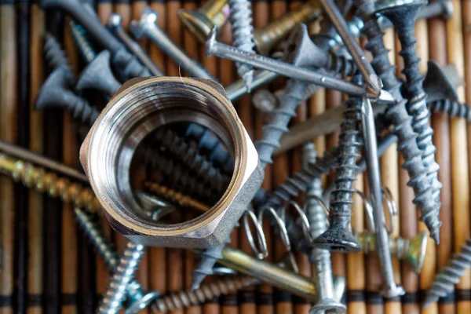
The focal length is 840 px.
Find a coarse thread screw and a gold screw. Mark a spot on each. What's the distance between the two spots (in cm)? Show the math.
Coarse thread screw: pixel (403, 131), depth ≈ 14.0 cm
Gold screw: pixel (399, 248), depth ≈ 14.9 cm
Offset across the image ≈ 2.0 cm
Depth offset = 14.9 - 14.0 = 0.9 cm
Distance = √(offset across the image² + depth offset²) = √(2.0² + 0.9²) = 2.2 cm
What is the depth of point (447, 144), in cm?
15.5
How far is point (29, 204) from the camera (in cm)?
15.7
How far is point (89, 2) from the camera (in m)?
0.158
